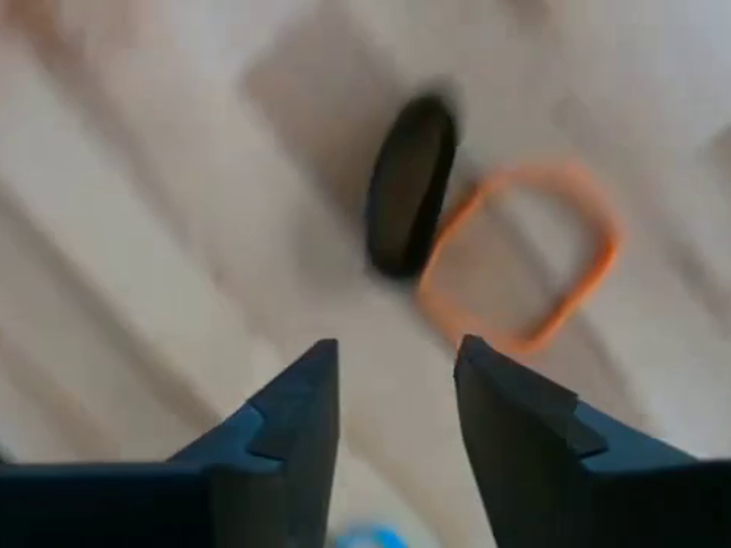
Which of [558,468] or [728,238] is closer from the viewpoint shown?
[558,468]

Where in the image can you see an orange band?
(518, 258)

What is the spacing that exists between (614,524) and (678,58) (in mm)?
135

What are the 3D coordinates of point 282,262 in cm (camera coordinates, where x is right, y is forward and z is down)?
(-2.8, 16.7, -0.4)

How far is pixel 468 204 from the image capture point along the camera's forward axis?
0.154 m

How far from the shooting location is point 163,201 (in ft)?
0.536

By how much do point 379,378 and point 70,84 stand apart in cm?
14.1

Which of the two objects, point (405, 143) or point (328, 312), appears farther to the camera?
point (328, 312)

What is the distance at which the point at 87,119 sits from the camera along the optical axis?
0.157 metres

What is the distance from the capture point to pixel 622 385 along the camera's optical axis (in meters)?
0.170

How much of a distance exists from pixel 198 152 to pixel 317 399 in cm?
11.2

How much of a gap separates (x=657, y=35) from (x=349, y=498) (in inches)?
7.39

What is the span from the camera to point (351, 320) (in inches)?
6.75

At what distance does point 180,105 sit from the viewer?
0.153 meters

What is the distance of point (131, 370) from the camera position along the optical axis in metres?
0.186

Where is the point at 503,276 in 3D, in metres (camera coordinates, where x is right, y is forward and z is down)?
(0.045, 0.162, 0.001)

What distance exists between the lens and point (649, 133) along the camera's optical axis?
5.65 inches

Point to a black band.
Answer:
[411, 183]
